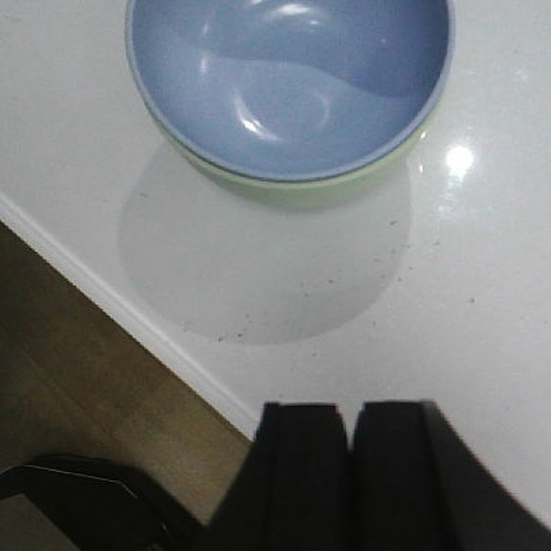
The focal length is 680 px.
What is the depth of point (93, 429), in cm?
104.2
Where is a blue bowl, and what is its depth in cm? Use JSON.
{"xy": [285, 69], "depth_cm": 34.1}
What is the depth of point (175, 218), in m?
0.333
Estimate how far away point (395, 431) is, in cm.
10.6
